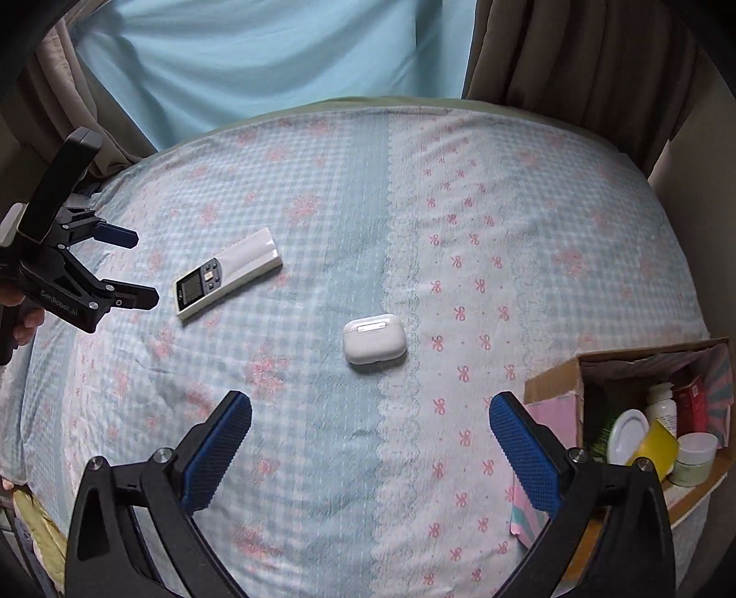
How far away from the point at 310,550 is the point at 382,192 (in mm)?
424

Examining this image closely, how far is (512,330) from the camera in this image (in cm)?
26.2

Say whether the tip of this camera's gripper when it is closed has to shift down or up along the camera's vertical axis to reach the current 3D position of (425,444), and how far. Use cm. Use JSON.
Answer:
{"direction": "down", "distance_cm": 8.1}

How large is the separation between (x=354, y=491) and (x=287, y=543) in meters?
0.094

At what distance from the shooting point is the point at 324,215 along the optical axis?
1.122ft

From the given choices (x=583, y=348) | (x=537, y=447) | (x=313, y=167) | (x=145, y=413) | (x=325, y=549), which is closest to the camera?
(x=537, y=447)

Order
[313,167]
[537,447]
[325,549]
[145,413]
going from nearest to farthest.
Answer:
[537,447] < [325,549] < [145,413] < [313,167]

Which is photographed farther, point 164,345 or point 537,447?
point 164,345

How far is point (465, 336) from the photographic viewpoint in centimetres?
26.7

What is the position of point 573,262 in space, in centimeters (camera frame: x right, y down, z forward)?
(25.5, -6.4, 27.9)

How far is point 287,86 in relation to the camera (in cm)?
60.4

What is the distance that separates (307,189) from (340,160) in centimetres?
7.7

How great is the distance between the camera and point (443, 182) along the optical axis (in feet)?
1.134

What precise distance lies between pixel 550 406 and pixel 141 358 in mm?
468

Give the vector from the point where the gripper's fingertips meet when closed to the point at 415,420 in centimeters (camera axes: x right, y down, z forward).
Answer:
(4.2, 6.0, 11.4)

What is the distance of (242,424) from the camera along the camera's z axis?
0.100 m

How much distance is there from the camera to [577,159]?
352mm

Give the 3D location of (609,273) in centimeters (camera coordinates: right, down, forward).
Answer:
(31.8, -5.5, 26.7)

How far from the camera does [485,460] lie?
0.219m

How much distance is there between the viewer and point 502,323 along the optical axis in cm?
26.6

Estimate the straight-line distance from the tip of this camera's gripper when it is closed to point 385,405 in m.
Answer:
0.133

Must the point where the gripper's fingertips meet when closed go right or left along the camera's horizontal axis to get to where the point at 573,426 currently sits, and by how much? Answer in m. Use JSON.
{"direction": "right", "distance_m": 0.133}

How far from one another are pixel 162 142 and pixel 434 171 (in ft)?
3.491

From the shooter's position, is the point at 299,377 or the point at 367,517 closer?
the point at 367,517

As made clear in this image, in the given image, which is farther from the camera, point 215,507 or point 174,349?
point 174,349

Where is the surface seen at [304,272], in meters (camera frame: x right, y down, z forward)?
(-0.073, -0.048, 0.315)

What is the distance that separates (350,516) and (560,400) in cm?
20.4
